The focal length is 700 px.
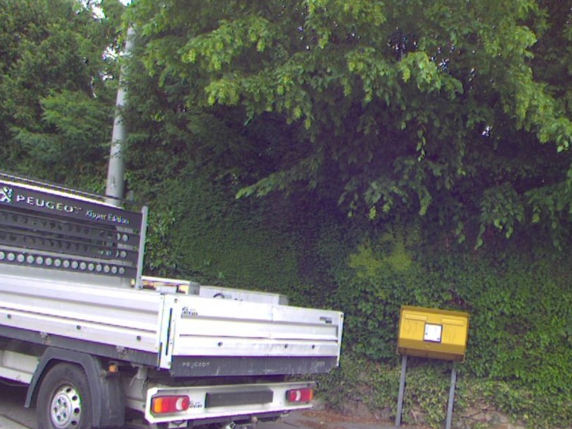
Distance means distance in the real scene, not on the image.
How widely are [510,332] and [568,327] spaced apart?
0.71m

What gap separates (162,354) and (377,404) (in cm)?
475

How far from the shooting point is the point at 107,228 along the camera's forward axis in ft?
28.5

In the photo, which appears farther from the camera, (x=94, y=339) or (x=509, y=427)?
(x=509, y=427)

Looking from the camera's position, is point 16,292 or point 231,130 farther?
point 231,130

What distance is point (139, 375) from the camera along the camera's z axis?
554 centimetres

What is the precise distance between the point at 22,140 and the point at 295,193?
167 inches

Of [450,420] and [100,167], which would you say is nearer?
[450,420]

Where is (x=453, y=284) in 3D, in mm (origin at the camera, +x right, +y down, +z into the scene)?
(2148, 847, 8743)

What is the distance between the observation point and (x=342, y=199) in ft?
26.8

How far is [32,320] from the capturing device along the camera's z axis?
5.82 metres

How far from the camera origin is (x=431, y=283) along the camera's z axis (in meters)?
8.75

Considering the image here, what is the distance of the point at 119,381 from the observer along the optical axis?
214 inches

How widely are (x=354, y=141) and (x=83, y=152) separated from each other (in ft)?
14.8

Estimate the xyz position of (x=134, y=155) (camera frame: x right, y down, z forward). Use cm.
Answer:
(-206, -75, 1018)

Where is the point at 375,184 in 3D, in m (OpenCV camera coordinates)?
(1.01, -0.33, 7.91)

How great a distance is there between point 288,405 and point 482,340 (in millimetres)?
3424

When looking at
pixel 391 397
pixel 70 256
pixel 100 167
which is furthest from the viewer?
pixel 100 167

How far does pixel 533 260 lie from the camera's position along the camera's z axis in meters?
8.63

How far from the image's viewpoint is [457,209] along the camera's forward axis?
28.4 feet

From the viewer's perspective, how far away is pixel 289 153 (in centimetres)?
868

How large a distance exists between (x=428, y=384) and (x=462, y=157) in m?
2.79

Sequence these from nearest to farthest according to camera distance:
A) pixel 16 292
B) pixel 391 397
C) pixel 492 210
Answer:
pixel 16 292
pixel 492 210
pixel 391 397
